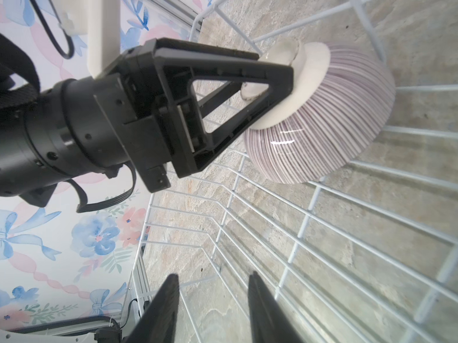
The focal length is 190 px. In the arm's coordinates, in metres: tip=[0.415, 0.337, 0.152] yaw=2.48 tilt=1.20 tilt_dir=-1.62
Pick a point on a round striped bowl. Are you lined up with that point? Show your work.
Round striped bowl: at (296, 151)
Where the gripper would land if lowered straight down: (337, 273)
Gap right in the picture ≈ 0.028 m (measured in the arm's xy plane; from this camera angle, the point appears left of the landing spot)
Gap up in the picture ≈ 0.070 m
Picture right, in the arm's axes = (cos(yaw), sin(yaw)) = (cos(2.48), sin(2.48)) = (-0.789, 0.614)
Picture up, in the arm's axes = (-sin(yaw), cos(yaw)) = (-0.614, -0.789)
Move = gap right * picture right + gap up * picture up = 0.028 * (-0.789, 0.614) + 0.070 * (-0.614, -0.789) = (-0.065, -0.038) m
Goal = tip + move = (0.415, 0.337) + (-0.065, -0.038) = (0.350, 0.299) m
Length of the move = sqrt((-0.065)^2 + (-0.038)^2) = 0.075 m
Lined up (within 0.02 m)? 0.075 >= 0.02, so no
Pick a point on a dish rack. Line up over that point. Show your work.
Dish rack: at (225, 250)
Where the gripper would land if lowered straight down: (337, 273)
Gap right in the picture ≈ -0.162 m
Gap up in the picture ≈ 0.024 m
Picture right, in the arm's axes = (cos(yaw), sin(yaw)) = (cos(2.48), sin(2.48)) = (-0.789, 0.614)
Picture up, in the arm's axes = (-sin(yaw), cos(yaw)) = (-0.614, -0.789)
Move = gap right * picture right + gap up * picture up = -0.162 * (-0.789, 0.614) + 0.024 * (-0.614, -0.789) = (0.113, -0.118) m
Goal = tip + move = (0.415, 0.337) + (0.113, -0.118) = (0.528, 0.219) m
Length of the move = sqrt(0.113^2 + (-0.118)^2) = 0.163 m
Lined up before moving (within 0.02 m)? 0.163 >= 0.02, so no
